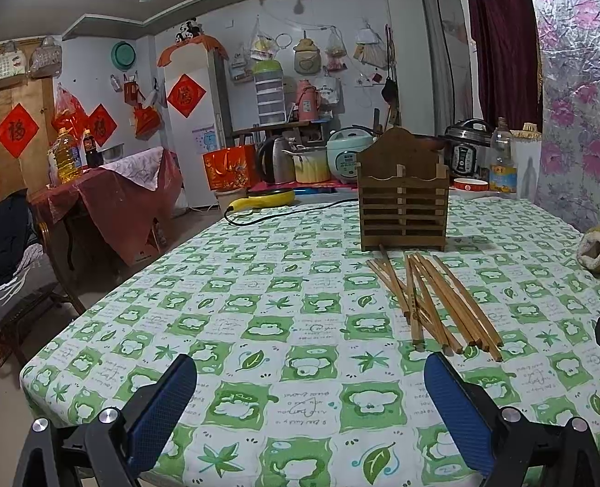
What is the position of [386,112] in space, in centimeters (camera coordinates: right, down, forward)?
(78.0, -124.6, 234.5)

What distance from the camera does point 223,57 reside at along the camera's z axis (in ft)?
7.587

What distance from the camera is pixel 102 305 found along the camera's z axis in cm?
33.4

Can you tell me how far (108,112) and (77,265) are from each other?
1533 mm

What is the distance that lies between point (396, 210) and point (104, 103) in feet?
9.759

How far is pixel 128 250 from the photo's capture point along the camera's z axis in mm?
1539

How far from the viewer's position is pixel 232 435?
148 mm

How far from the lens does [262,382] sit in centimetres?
19.5

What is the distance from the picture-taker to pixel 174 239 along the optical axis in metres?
2.156

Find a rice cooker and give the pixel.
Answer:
[349,153]

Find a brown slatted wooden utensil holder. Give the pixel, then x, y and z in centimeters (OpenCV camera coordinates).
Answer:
[403, 205], at (15.9, -6.1, 41.3)

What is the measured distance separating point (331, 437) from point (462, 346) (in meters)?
0.142

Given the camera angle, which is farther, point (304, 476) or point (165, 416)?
point (304, 476)

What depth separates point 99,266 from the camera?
1.855 metres

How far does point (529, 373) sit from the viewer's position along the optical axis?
0.508ft

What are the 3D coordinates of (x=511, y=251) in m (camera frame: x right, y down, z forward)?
(0.358, 0.003, 0.383)

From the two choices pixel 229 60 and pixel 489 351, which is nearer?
pixel 489 351

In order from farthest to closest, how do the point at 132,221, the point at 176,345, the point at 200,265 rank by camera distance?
the point at 132,221
the point at 200,265
the point at 176,345

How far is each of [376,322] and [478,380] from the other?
4.61 inches
